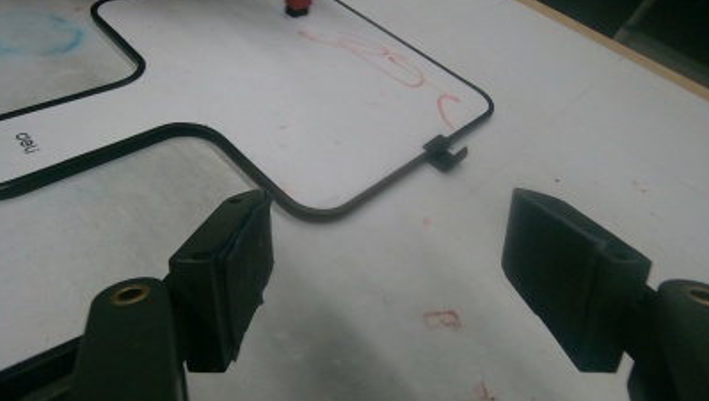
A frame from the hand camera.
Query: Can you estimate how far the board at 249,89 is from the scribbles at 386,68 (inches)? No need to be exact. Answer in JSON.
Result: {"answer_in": 4}
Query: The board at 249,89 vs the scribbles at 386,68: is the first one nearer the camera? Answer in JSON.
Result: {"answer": true}
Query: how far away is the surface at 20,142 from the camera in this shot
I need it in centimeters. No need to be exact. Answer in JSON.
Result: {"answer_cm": 15}
